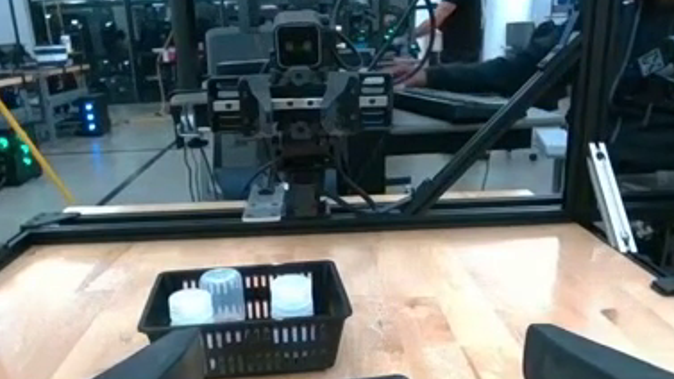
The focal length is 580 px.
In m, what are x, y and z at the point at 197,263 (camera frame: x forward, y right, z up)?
(0.680, -0.167, -0.089)

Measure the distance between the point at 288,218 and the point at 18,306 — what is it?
34.4cm

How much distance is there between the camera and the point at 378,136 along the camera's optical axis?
118.4 centimetres

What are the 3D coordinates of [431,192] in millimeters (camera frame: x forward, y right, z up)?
(801, 128, -5)

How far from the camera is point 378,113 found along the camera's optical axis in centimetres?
59.3

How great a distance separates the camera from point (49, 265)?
2.250ft

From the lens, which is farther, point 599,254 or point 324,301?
point 599,254

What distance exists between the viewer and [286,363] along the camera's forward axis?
0.432 metres

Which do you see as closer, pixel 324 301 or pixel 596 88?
pixel 324 301

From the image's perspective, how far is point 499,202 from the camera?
839mm

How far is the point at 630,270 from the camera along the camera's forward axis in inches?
24.55

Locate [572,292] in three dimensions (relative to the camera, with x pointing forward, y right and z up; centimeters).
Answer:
(57.8, 23.4, -10.3)

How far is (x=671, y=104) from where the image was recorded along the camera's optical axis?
88.2 centimetres

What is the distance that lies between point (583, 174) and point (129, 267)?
58.9 cm

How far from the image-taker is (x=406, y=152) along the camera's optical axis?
126.3cm

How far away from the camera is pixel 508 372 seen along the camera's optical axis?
1.444 ft

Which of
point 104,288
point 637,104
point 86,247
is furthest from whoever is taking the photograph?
point 637,104

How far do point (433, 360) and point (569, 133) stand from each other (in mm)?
448

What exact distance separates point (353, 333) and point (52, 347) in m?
0.266

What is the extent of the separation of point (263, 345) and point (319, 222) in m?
0.366

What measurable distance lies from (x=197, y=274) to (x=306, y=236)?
0.280 meters

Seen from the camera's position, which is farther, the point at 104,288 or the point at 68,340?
the point at 104,288

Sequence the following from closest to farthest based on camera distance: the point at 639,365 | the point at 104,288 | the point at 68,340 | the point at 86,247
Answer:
the point at 639,365 → the point at 68,340 → the point at 104,288 → the point at 86,247
